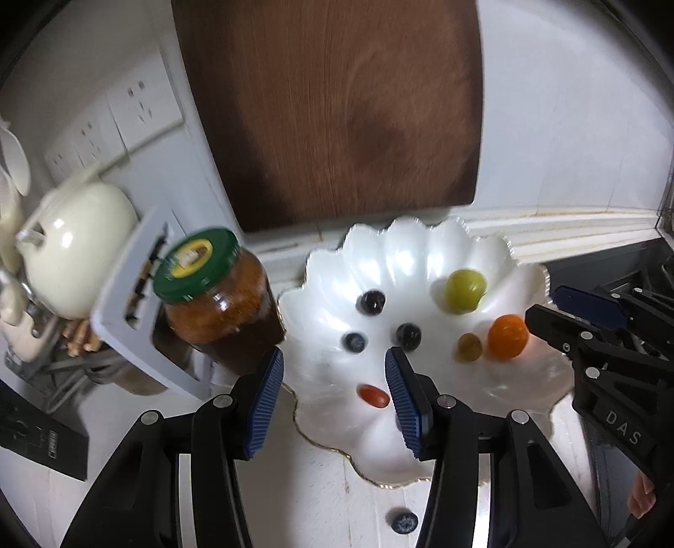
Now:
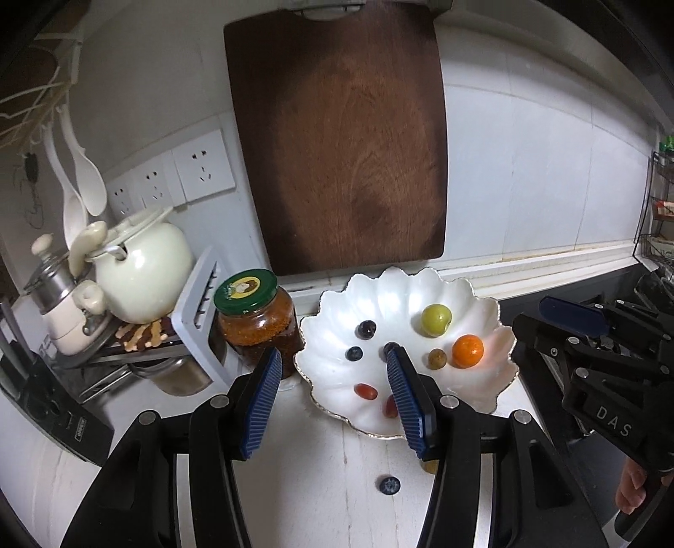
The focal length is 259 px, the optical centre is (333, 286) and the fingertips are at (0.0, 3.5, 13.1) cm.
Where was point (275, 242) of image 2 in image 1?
[239, 187]
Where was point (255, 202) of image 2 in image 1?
[208, 136]
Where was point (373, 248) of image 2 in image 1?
[380, 189]
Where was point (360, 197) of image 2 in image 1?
[360, 117]
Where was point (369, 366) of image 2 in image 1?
[377, 358]
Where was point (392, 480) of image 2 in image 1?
[408, 517]
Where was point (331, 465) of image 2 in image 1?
[329, 493]
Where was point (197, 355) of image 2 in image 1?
[134, 361]
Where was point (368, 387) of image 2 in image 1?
[376, 389]
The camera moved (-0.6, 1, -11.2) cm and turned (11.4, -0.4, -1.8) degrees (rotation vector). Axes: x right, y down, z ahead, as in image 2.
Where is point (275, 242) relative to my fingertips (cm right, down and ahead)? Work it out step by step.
Same point in image 1: (239, 187)
Lens distortion: too large to triangulate
Depth by eye ~ 36.4 cm
Right of the camera ~ -8.4 cm
Down from the camera ~ -6.3 cm
From the fingertips = (right, down, depth) - fingertips = (-8.4, -6.3, 36.4) - (0.0, 3.5, 13.1) = (-8.4, -9.8, 23.3) cm
If I closed now, would that point be between the fingertips? no
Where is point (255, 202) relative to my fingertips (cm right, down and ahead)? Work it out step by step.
Same point in image 1: (208, 136)
Lens distortion: too large to triangulate
Depth by eye ~ 32.7 cm
Right of the camera ~ -10.6 cm
Down from the camera ~ -11.4 cm
From the fingertips = (right, down, depth) - fingertips = (-10.6, -11.4, 32.7) - (0.0, 3.5, 13.1) = (-10.6, -14.9, 19.6) cm
If I closed now, would that point be between the fingertips? no
